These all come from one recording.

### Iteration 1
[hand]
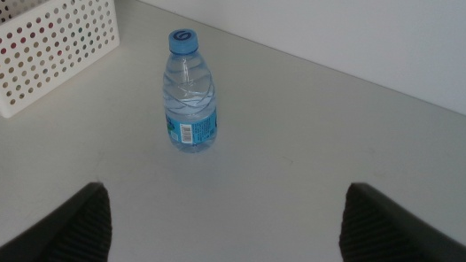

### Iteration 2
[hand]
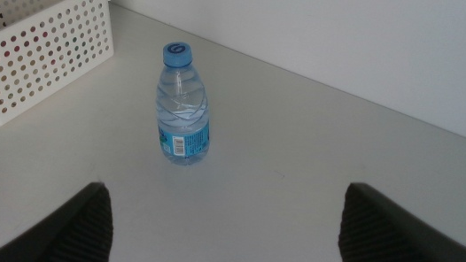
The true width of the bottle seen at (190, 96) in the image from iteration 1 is 6.3 cm.
